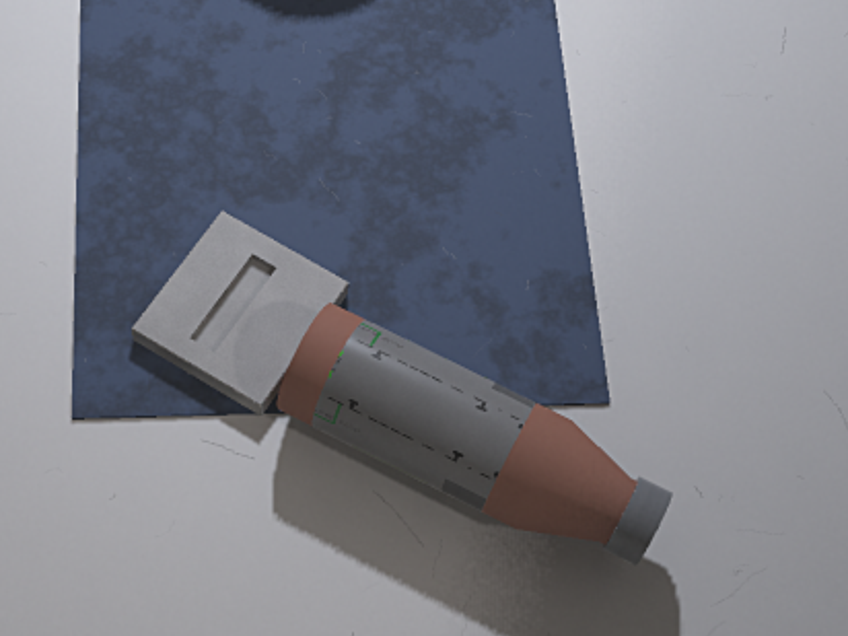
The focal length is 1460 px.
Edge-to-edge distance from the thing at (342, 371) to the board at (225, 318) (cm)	0.5 centimeters
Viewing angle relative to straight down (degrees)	28°
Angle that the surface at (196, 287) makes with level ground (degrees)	0°
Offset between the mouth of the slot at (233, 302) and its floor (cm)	0.4 centimeters
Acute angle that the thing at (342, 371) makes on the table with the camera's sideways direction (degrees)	26°
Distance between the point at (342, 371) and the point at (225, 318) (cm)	7.1 centimeters
